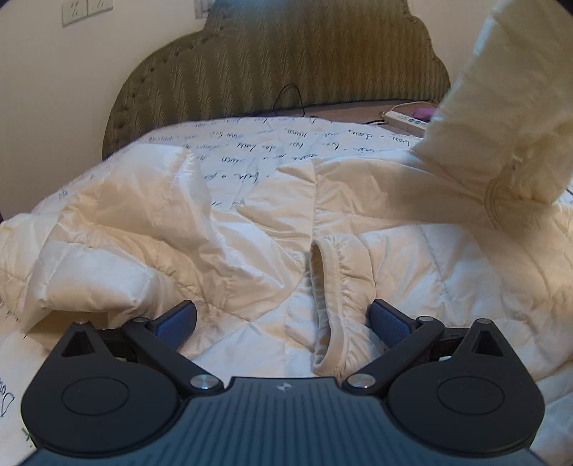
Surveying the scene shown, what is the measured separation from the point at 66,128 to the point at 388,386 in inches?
36.70

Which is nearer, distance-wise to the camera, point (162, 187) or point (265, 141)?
point (162, 187)

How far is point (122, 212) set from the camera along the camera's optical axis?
0.15 m

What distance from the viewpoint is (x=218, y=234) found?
0.546ft

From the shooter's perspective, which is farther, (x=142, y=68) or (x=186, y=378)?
(x=142, y=68)

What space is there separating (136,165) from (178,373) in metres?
0.16

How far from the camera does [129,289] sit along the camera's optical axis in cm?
9.8

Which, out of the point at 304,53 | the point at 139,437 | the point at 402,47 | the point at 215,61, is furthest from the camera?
the point at 402,47

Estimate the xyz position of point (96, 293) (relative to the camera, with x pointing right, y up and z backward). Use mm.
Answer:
(-79, -23, -93)

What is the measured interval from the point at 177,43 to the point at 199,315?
842 millimetres

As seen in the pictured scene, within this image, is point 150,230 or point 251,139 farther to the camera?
point 251,139

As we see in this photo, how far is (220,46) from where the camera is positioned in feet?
2.24

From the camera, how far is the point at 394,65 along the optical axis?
3.580ft

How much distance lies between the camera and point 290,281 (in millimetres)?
153

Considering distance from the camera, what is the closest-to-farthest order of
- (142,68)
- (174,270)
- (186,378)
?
1. (186,378)
2. (174,270)
3. (142,68)

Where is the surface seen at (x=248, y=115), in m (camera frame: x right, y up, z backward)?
(-0.117, 0.429, -0.858)

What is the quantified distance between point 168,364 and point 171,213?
4.34 inches

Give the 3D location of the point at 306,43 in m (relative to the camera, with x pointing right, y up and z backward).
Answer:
(0.090, 0.738, -0.817)

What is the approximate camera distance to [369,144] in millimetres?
413

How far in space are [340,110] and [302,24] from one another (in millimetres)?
392

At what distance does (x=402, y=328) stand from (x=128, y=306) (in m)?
0.11

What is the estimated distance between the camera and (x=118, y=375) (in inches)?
2.16

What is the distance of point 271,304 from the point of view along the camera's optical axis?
0.15 metres
